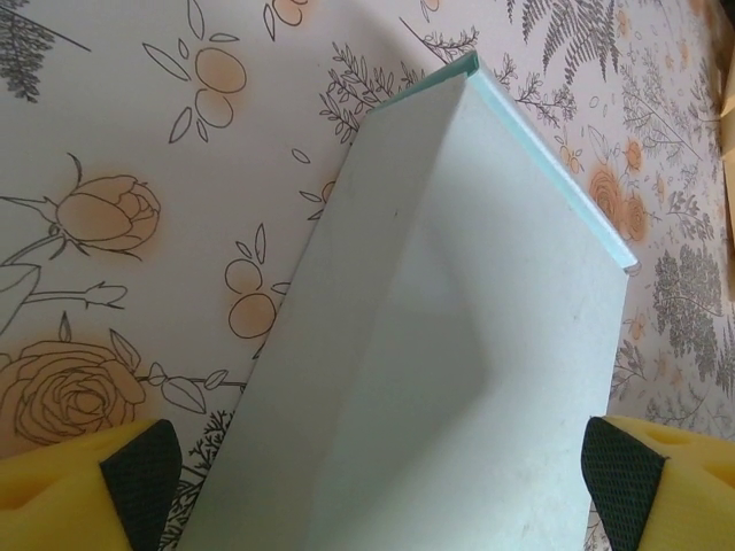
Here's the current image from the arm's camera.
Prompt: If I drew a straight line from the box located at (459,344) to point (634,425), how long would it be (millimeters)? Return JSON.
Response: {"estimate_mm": 36}

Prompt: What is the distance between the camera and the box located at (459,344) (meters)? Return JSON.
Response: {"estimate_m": 0.099}

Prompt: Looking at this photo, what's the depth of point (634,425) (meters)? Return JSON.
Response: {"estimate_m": 0.083}

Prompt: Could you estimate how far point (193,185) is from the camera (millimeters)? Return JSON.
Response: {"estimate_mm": 105}

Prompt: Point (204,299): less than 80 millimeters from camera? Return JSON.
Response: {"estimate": false}

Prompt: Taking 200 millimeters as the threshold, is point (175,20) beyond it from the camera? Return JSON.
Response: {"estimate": false}

